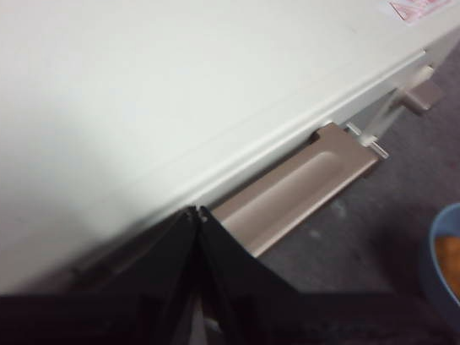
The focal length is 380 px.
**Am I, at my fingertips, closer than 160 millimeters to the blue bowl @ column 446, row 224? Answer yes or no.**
No.

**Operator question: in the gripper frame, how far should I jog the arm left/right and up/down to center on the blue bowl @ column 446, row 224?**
211 millimeters right, 108 millimeters down.

